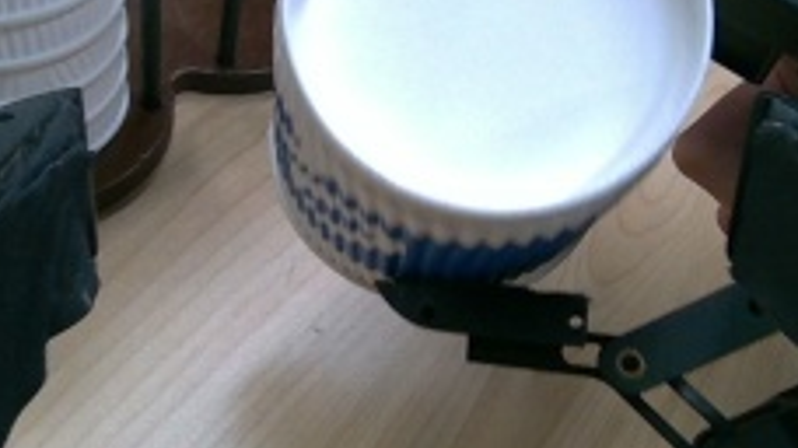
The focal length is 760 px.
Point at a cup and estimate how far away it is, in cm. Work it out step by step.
Pixel: (491, 15)
Opposite edges: (274, 50), (708, 50)
Apparent size = 708 - 274 = 434 px
Real size ~ 5.9 cm
Distance from the camera = focal length * real size / apparent size = 760 * 5.9 / 434 = 10.3 cm
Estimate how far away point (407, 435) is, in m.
0.21
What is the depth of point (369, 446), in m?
0.21
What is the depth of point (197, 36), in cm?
30.9
